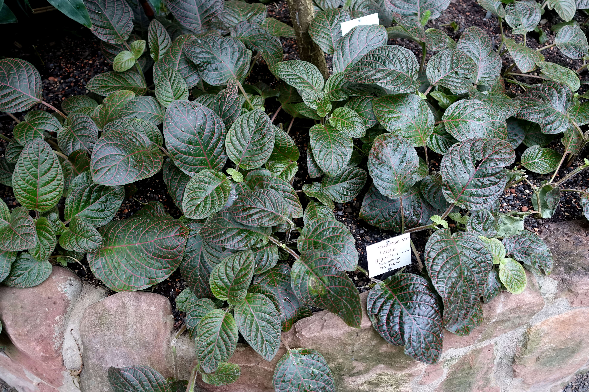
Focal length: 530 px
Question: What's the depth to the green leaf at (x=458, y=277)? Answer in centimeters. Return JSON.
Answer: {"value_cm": 78.5}

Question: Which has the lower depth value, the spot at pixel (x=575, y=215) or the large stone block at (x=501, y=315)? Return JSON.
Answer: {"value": "large stone block at (x=501, y=315)"}

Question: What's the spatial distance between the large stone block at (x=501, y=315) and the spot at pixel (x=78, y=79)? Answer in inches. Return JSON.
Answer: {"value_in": 36.1}

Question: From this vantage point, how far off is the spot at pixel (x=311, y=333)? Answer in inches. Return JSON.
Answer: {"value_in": 31.4}

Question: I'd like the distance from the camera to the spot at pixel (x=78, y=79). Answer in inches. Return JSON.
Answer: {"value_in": 42.6}

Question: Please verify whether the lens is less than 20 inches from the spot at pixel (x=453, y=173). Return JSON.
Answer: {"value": false}

